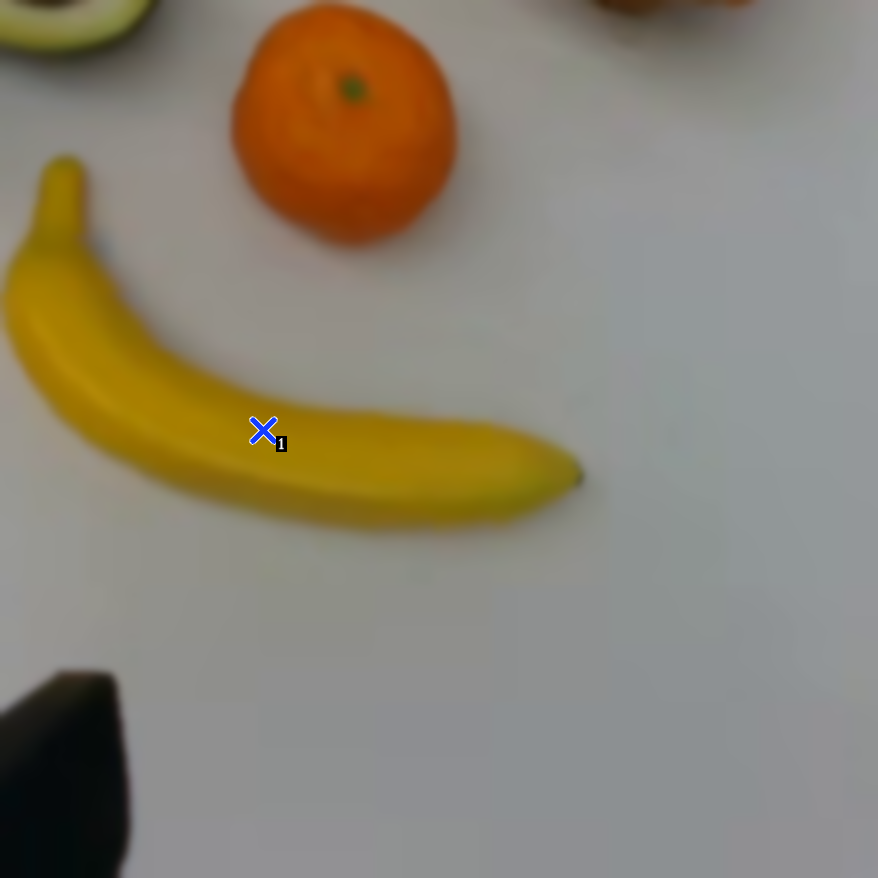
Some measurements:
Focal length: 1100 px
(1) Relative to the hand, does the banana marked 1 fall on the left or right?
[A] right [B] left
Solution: [B]
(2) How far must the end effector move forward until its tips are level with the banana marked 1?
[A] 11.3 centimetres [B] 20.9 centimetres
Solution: [B]
